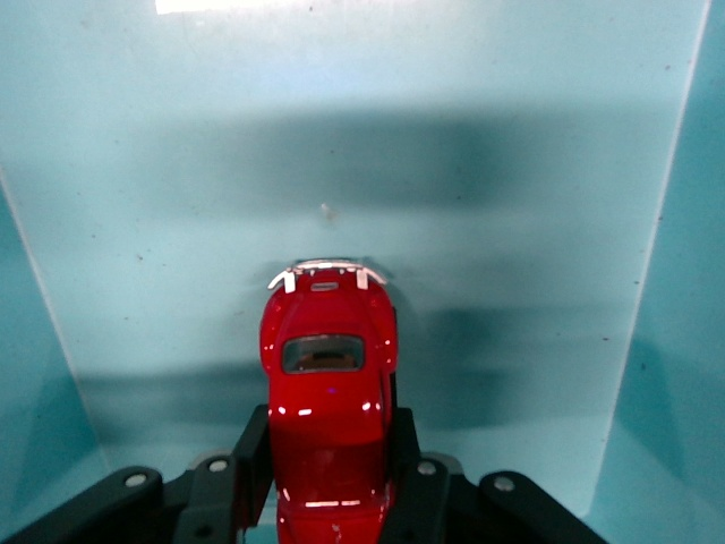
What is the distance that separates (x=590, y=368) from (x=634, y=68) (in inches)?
4.16

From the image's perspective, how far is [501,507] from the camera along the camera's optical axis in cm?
10.0

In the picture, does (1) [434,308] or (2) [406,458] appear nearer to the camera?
(2) [406,458]

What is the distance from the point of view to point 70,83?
0.13 meters

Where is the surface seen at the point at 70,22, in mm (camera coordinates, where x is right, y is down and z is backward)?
(-86, -73, -127)

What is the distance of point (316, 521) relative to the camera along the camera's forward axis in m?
0.13

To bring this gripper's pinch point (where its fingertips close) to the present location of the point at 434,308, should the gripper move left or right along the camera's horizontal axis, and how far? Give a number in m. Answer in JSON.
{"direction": "right", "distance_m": 0.036}

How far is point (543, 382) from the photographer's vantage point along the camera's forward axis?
0.17 metres

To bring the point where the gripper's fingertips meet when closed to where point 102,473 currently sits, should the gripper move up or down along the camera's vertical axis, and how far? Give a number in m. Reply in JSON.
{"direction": "down", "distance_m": 0.029}

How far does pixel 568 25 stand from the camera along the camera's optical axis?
0.408 ft

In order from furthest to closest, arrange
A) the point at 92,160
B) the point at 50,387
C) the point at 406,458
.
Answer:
the point at 50,387, the point at 92,160, the point at 406,458

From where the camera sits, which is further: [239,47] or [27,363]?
[27,363]

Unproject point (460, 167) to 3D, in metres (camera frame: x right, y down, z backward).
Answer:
(0.031, -0.034, -0.141)

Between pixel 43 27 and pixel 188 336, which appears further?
pixel 188 336

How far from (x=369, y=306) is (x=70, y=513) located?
91 millimetres

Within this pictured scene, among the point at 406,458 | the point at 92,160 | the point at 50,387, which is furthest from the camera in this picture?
the point at 50,387

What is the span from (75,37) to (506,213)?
0.469ft

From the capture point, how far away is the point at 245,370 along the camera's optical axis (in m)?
0.17

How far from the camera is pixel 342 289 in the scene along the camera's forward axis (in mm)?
141

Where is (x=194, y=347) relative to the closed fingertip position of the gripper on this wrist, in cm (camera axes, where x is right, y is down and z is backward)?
(-5.6, -3.1, -0.7)

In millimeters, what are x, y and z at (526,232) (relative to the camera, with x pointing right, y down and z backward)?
(55, -14, -149)

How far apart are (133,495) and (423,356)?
0.10 metres

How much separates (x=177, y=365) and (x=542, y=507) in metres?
0.14

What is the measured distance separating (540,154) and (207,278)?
121 millimetres

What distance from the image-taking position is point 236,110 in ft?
0.45

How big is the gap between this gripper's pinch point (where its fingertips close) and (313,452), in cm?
4.1

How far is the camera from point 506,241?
15.0 centimetres
